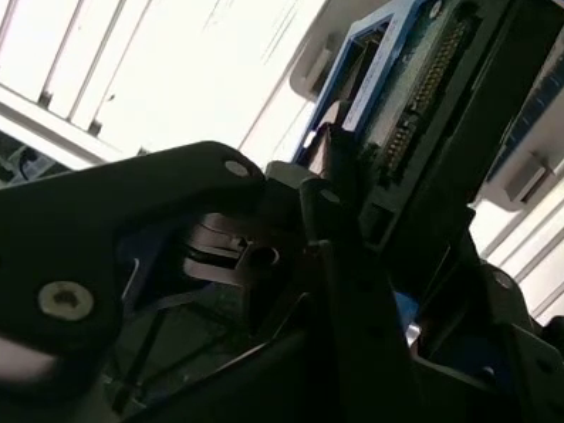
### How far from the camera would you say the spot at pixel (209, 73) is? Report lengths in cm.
roughly 42 centimeters

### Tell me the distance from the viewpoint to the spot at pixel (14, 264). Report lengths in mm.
roughly 74 millimeters

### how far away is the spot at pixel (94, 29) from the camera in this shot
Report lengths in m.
roughly 0.42 meters

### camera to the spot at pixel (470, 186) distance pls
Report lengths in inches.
roughly 5 inches

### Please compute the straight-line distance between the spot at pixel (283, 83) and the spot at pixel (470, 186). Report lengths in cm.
roughly 31 centimeters

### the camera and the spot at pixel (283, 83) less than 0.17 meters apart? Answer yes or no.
no

